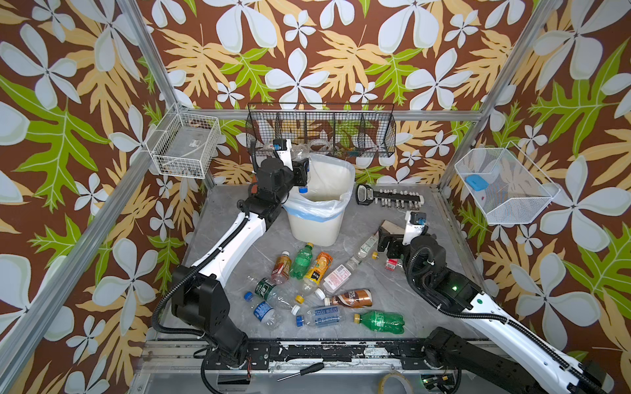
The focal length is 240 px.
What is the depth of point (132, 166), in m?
0.71
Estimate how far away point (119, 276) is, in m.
0.67
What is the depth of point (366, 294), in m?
0.82
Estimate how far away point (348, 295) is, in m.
0.83
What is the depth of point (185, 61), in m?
0.81
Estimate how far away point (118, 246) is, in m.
0.67
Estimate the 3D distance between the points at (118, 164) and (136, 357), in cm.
58.9
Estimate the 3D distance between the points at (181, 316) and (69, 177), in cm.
39.8
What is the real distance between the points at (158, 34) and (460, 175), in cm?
110.2
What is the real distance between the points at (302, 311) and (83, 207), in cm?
67.5
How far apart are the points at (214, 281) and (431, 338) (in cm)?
60.6
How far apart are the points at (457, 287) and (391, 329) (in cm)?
34.2
